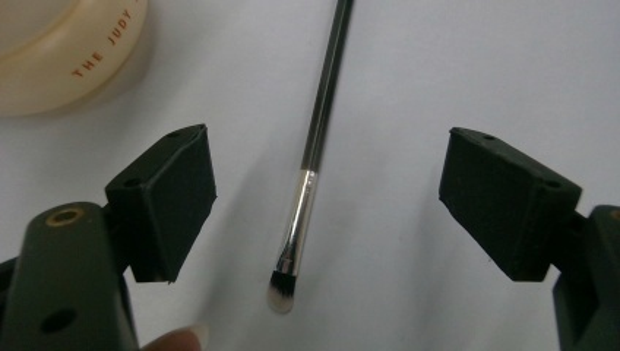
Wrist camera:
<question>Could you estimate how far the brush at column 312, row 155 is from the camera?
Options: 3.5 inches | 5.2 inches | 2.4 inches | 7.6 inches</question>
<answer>5.2 inches</answer>
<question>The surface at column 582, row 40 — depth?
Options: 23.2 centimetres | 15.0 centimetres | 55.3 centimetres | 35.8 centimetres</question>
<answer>15.0 centimetres</answer>
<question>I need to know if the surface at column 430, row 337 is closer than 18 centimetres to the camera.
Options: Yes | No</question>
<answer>Yes</answer>
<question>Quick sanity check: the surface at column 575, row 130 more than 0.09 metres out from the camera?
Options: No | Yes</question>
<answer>Yes</answer>
